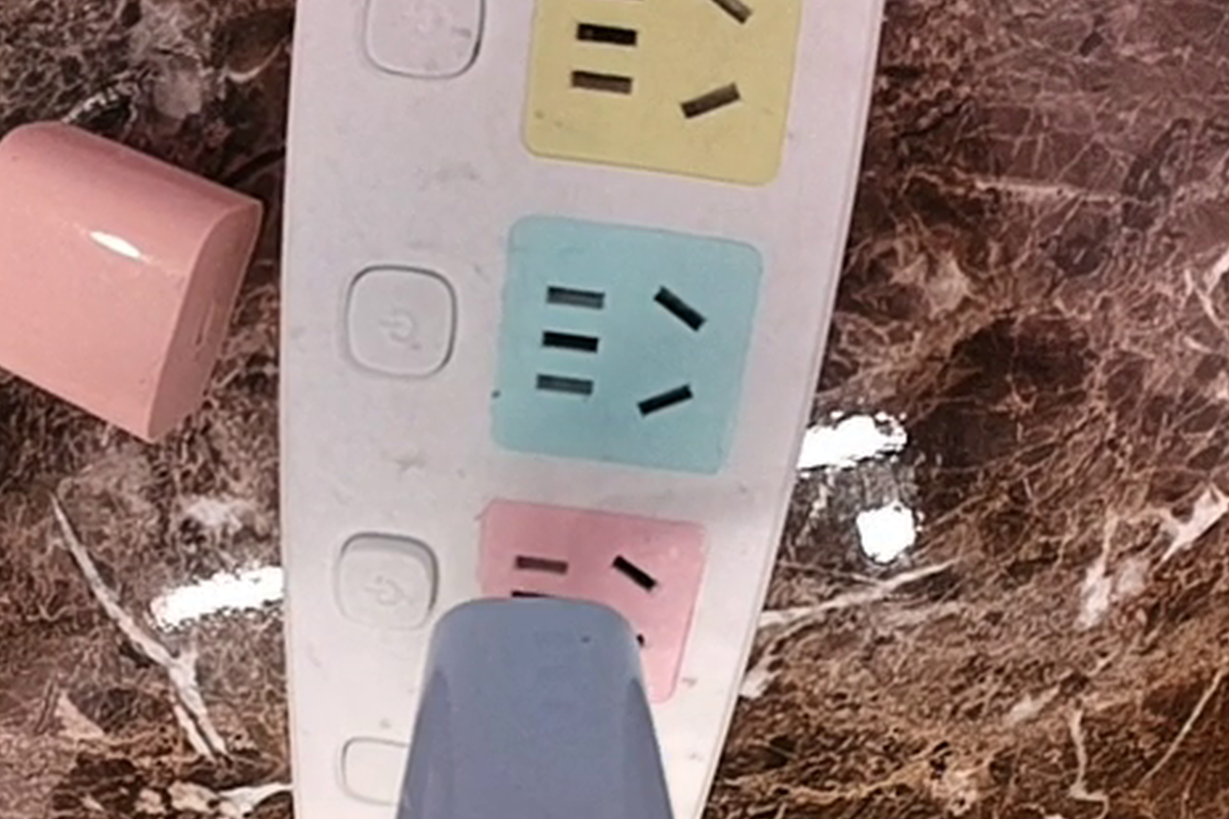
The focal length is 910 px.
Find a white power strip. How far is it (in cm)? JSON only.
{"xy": [588, 40], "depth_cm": 10.7}
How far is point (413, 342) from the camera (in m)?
0.125
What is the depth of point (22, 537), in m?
0.181
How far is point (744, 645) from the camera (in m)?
0.141
